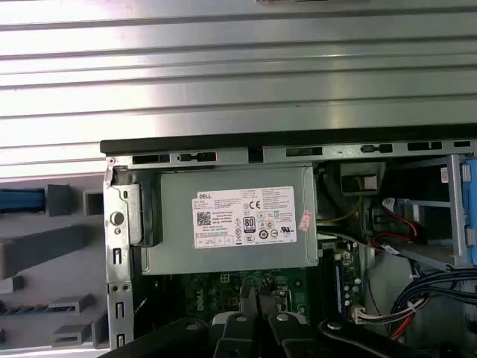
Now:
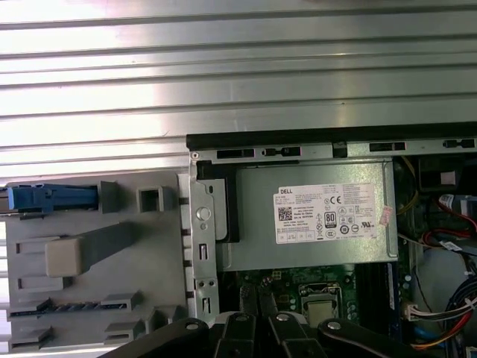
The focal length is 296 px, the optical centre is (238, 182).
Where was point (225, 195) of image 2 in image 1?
[140, 200]
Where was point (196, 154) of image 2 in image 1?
[112, 159]
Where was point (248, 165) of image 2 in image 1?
[166, 170]
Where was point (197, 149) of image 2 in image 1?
[113, 155]
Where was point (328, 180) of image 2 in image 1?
[247, 185]
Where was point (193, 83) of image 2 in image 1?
[146, 87]
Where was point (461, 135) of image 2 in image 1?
[379, 140]
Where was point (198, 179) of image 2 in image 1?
[112, 184]
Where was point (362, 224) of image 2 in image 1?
[281, 228]
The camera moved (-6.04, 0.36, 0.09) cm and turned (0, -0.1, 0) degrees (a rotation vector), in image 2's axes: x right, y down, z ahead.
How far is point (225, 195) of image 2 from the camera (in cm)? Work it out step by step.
Same point in image 1: (140, 200)
Lens distortion: small
With the camera's turn undone = (140, 200) rotated by (0, 0.1, 0) degrees = (141, 200)
Shift in x = 141 − 225 = -84 px
Pixels from centre = 141 − 238 = -97 px
Depth = (focal length × move right − pixels from centre × move ahead) / shift = (296 × (-6.04) − (-97) × 0.09) / (-84) = (-1787.84 − (-8.73)) / (-84) = -1779.11 / (-84) = 21.2 cm
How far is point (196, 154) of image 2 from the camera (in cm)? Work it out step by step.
Same point in image 1: (112, 159)
Lens distortion: small
With the camera's turn undone = (112, 159) rotated by (0, 0.1, 0) degrees = (113, 159)
Shift in x = 113 − 196 = -83 px
Pixels from centre = 113 − 238 = -125 px
Depth = (focal length × move right − pixels from centre × move ahead) / shift = (296 × (-6.04) − (-125) × 0.09) / (-83) = (-1787.84 − (-11.25)) / (-83) = -1776.59 / (-83) = 21.4 cm
